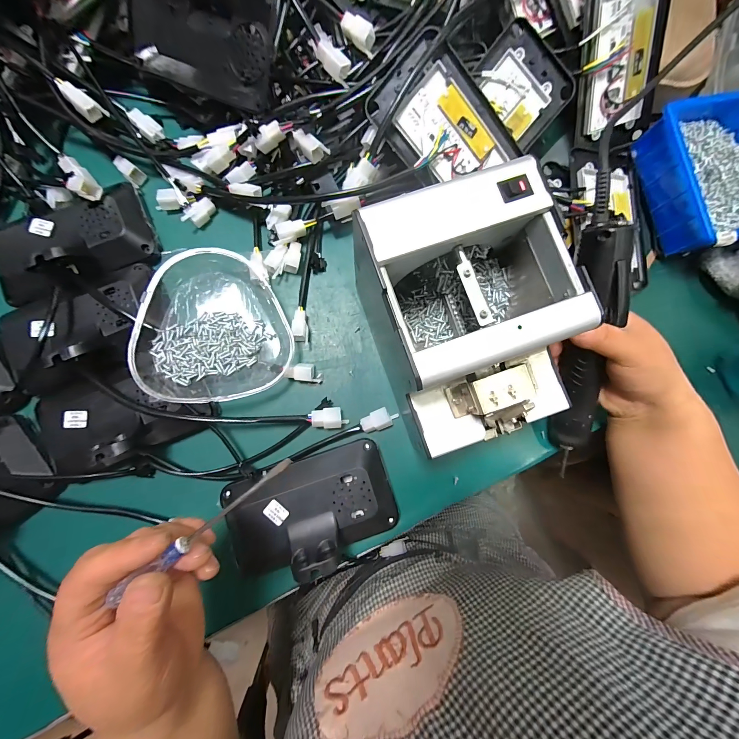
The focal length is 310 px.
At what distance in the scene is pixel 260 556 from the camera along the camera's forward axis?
292mm

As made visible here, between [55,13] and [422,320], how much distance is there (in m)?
0.483

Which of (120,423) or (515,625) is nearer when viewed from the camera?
(515,625)

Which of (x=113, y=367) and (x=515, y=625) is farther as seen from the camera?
(x=113, y=367)

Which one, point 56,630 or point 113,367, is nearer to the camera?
point 56,630

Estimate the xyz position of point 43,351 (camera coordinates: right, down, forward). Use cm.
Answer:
(-29.8, -1.6, 28.4)

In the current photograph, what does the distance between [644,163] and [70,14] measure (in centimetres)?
63.0

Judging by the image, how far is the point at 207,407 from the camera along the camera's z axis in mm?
311

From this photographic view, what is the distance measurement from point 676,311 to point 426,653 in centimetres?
43.8

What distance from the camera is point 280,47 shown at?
0.324 m

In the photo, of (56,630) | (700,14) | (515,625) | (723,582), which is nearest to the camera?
(56,630)

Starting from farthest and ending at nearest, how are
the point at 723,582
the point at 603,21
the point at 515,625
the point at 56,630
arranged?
the point at 603,21 → the point at 723,582 → the point at 515,625 → the point at 56,630

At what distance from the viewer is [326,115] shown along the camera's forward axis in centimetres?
32.0

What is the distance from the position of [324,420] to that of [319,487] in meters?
0.062

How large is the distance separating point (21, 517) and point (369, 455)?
347mm

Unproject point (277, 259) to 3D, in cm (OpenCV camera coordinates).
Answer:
(-9.7, -11.6, 32.7)

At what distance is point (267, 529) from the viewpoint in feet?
0.937

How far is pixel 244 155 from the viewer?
0.334 meters

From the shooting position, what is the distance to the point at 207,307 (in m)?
0.319

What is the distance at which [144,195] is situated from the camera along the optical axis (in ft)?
1.135

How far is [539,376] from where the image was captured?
25.2 cm

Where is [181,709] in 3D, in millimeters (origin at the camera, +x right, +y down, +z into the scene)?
(-120, 218, 198)

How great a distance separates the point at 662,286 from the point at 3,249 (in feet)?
2.313
